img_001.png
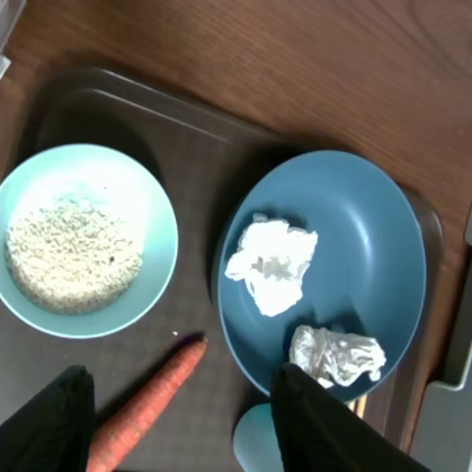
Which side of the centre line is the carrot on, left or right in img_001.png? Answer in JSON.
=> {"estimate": "left"}
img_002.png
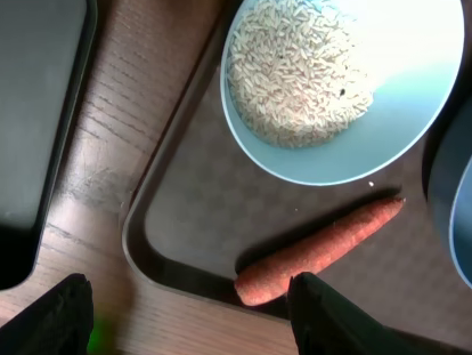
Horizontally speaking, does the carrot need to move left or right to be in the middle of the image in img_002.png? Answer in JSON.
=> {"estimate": "left"}
